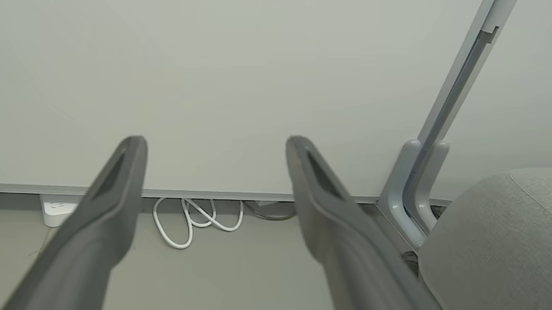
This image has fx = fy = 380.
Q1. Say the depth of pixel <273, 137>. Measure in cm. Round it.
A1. 75 cm.

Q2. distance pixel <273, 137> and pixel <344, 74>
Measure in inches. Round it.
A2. 7 in.

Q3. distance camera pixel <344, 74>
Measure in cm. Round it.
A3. 71 cm.

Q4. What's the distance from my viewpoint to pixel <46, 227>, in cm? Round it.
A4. 69 cm.

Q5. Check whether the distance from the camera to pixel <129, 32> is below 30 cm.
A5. No.

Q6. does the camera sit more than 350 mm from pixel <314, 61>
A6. Yes.

